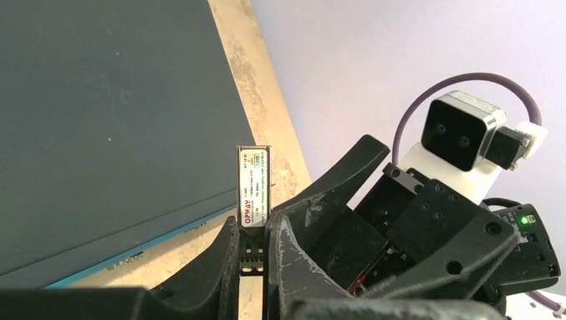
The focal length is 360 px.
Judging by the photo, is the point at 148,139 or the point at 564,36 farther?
the point at 564,36

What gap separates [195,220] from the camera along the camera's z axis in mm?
344

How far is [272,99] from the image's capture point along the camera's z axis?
71.7 cm

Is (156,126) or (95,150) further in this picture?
(156,126)

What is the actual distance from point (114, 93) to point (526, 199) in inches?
26.39

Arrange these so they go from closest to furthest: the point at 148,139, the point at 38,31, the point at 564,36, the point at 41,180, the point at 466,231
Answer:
the point at 466,231, the point at 41,180, the point at 38,31, the point at 148,139, the point at 564,36

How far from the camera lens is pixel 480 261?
174 millimetres

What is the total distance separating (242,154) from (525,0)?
2.262 feet

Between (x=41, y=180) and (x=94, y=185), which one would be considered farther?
(x=94, y=185)

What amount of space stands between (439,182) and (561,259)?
1.851 feet

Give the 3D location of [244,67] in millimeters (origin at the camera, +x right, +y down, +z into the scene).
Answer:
(-70, -166, 645)

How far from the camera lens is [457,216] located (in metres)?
0.212

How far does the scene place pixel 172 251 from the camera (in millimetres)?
363

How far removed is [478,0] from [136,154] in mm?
639

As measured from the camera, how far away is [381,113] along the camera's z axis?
2.355ft

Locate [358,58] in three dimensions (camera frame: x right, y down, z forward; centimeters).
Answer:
(15.1, -20.6, 72.7)

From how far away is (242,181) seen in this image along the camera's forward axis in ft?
0.446

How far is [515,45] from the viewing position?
0.618 meters

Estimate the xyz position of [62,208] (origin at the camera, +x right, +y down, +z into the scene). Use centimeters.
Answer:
(-14.6, 3.2, 23.3)

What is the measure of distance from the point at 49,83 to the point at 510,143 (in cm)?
31.1

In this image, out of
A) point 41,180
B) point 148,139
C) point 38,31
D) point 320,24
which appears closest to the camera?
point 41,180

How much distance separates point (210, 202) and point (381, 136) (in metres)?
0.451

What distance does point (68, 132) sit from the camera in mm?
254
